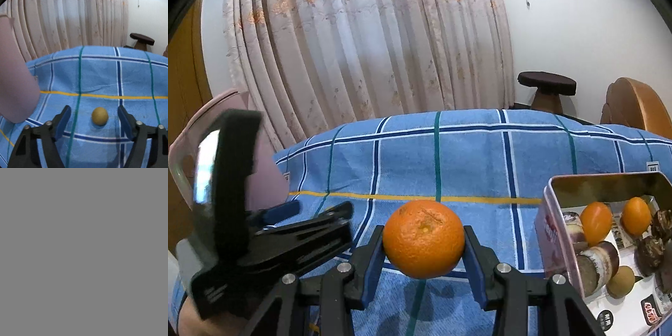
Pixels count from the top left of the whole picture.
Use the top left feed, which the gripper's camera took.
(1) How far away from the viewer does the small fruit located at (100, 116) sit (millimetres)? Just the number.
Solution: 112
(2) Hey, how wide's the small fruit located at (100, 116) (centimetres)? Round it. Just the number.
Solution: 3
